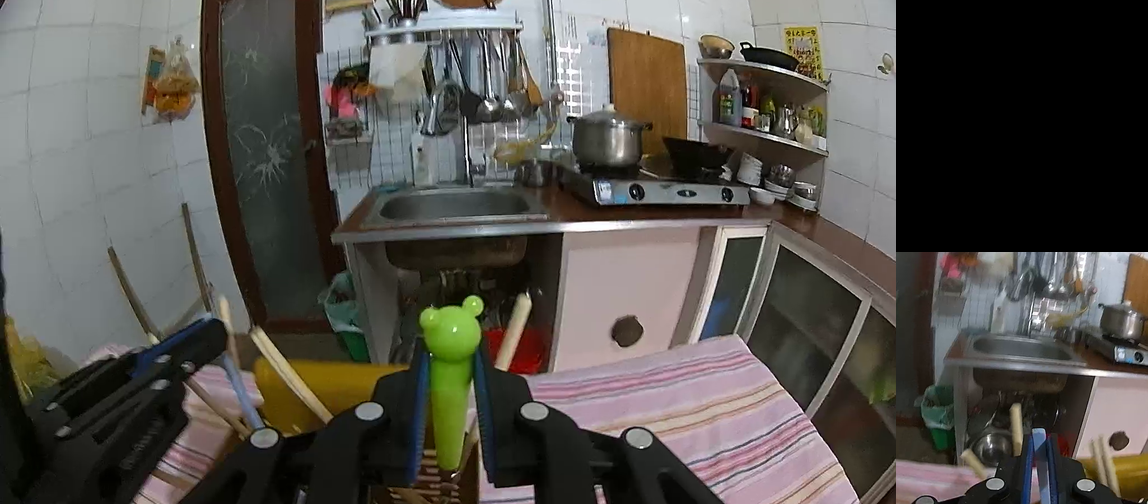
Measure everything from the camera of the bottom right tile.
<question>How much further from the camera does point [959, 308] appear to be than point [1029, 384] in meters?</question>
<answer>By about 0.30m.</answer>
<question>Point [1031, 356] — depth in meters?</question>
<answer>The depth is 0.96m.</answer>
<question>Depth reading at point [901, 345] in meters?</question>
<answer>Around 1.33m.</answer>
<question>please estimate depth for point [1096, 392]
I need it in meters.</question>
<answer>Around 0.99m.</answer>
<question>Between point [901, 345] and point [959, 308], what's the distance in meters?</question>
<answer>About 0.46m.</answer>
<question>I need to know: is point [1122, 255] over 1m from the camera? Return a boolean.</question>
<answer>True</answer>
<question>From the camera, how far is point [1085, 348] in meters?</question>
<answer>1.24m.</answer>
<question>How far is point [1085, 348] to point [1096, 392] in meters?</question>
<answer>0.34m or so.</answer>
